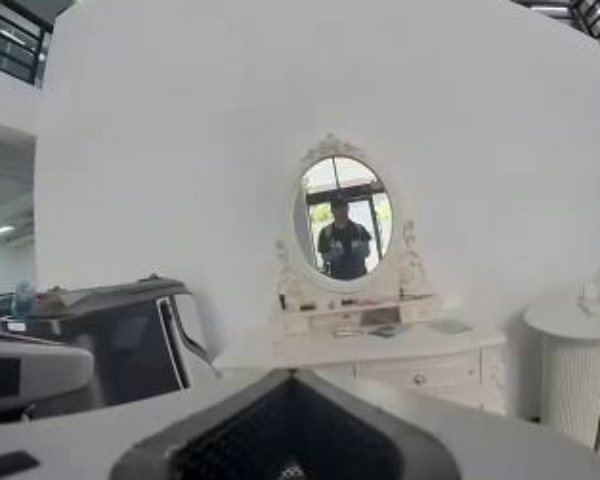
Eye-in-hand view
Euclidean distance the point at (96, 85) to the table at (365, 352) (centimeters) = 235
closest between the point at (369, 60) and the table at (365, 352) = table at (365, 352)
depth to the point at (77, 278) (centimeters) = 163
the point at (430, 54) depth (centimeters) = 123
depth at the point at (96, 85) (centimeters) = 164
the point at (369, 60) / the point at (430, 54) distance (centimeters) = 32
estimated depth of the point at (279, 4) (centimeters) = 138
